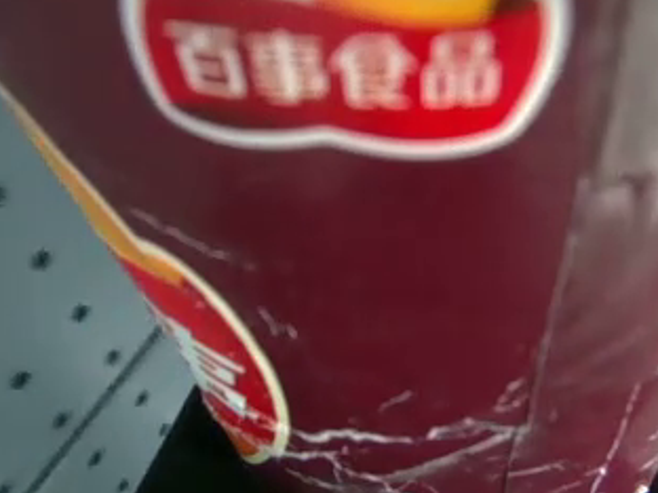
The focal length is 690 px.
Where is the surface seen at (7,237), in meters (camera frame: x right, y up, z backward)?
(-0.083, 0.002, -0.188)

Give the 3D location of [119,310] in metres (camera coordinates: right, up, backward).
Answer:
(-0.067, -0.021, -0.230)

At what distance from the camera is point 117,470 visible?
24.8 cm

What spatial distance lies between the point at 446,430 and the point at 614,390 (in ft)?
0.045

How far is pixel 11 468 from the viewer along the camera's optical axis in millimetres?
211

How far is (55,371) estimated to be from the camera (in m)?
0.216

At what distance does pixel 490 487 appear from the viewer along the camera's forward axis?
2.47 inches

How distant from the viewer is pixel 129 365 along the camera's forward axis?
0.792ft

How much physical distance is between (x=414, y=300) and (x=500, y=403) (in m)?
0.014

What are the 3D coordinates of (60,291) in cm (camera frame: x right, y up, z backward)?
(-7.8, -1.4, -20.9)

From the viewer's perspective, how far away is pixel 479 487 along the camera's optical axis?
6.3 centimetres

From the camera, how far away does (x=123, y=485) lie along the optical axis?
252mm

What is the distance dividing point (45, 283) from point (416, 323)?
0.587ft

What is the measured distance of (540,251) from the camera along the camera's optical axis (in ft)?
0.135

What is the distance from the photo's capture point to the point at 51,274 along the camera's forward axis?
0.669ft
